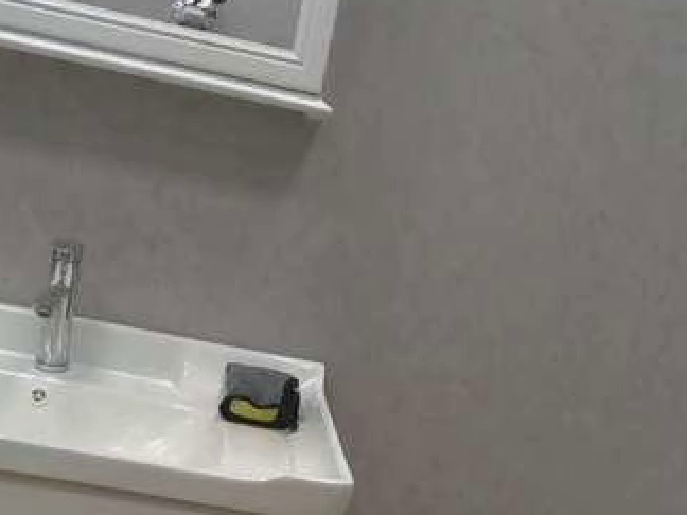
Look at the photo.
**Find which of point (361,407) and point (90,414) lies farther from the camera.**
Point (361,407).

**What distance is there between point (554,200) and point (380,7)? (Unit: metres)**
0.37m.

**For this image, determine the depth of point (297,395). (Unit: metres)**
1.10m.

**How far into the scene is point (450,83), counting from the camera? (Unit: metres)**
1.22m.

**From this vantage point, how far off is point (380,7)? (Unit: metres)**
1.20m.

